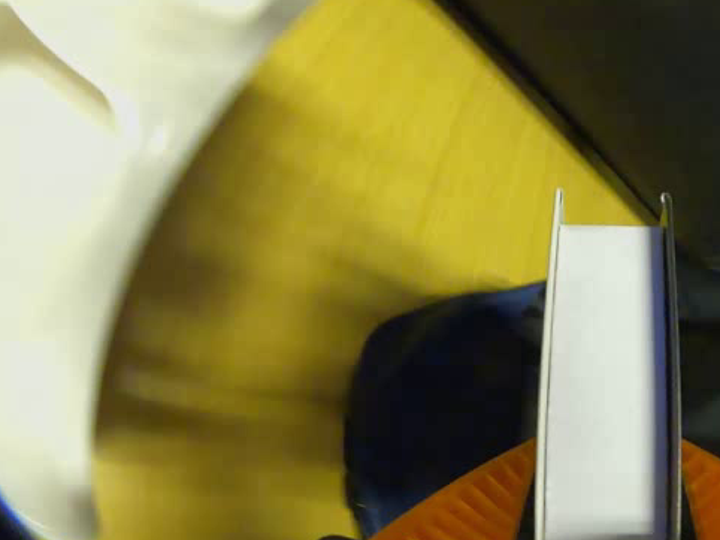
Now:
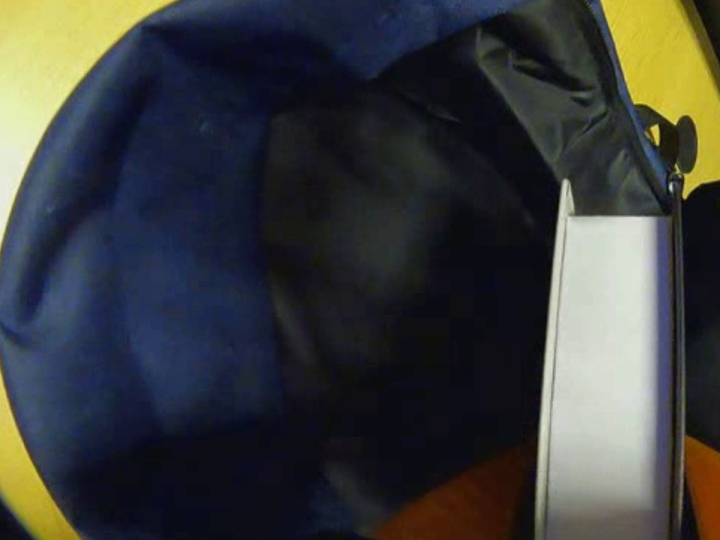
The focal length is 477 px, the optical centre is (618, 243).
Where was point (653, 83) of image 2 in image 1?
hidden
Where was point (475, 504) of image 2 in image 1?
on the gripper
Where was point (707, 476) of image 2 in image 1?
on the gripper
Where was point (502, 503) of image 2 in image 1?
on the gripper
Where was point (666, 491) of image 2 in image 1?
on the gripper
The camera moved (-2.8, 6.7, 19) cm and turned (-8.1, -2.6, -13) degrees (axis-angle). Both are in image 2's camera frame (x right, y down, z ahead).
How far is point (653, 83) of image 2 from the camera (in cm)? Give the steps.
Match in image 1: hidden, so can't triangulate
Depth by eye: about 36.3 cm
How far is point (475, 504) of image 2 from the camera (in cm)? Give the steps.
Match in image 1: it moves with the camera, so can't triangulate
Depth by eye: about 9.7 cm
